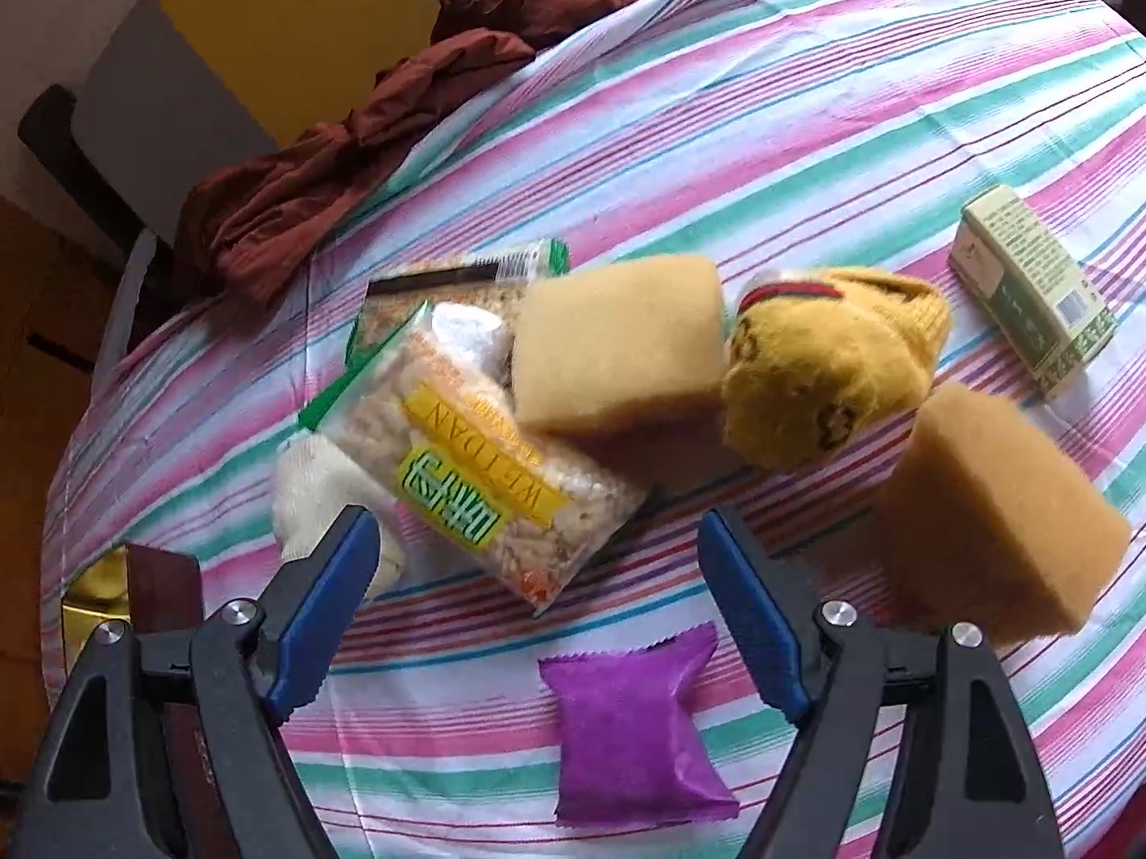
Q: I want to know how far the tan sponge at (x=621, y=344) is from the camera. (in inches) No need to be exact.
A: About 6 in from the camera.
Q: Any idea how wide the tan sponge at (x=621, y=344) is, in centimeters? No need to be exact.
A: About 7 cm across.
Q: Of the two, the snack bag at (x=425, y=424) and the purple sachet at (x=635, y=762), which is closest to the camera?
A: It looks like the purple sachet is nearer.
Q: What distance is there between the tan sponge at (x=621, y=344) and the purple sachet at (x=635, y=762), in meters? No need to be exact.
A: 0.12 m or so.
